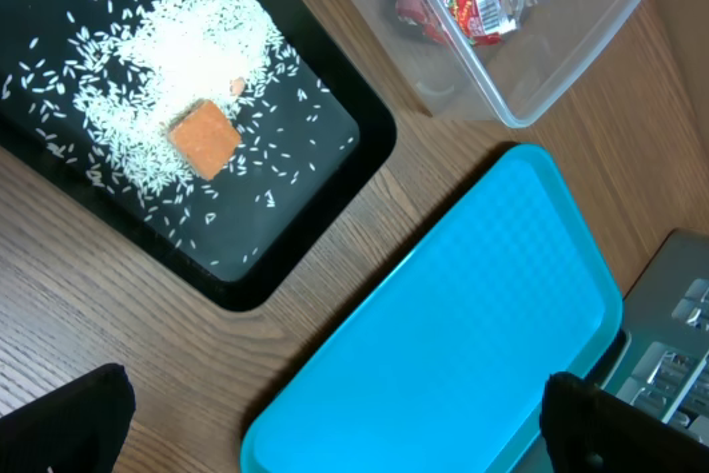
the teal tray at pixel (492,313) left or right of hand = Right.
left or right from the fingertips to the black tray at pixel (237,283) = Left.
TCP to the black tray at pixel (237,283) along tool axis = 0.212 m.
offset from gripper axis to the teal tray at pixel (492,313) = 0.161 m to the right, 0.202 m down.
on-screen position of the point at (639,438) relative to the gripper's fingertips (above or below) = Below.
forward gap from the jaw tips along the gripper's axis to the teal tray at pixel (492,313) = 0.300 m.
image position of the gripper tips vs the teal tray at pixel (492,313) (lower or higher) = Lower.
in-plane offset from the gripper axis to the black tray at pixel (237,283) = 0.078 m to the left, 0.109 m down.
